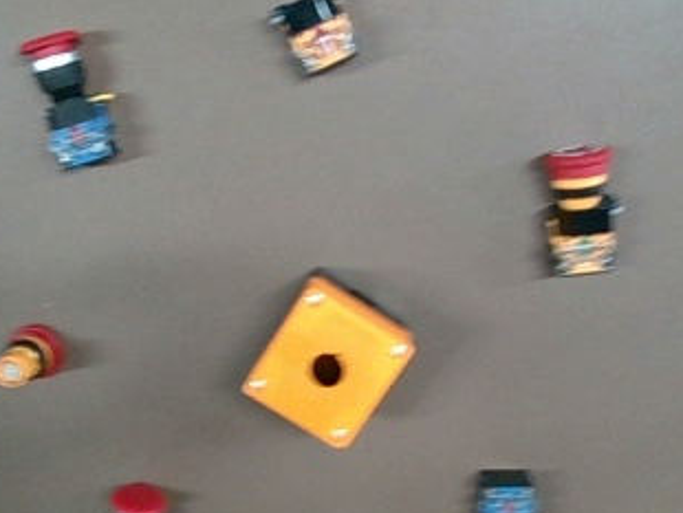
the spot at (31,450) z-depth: 58.5 centimeters.
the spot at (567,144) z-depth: 53.6 centimeters.
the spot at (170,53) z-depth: 53.1 centimeters.
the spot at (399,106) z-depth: 53.4 centimeters.
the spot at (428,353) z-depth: 56.3 centimeters.
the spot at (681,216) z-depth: 54.2 centimeters.
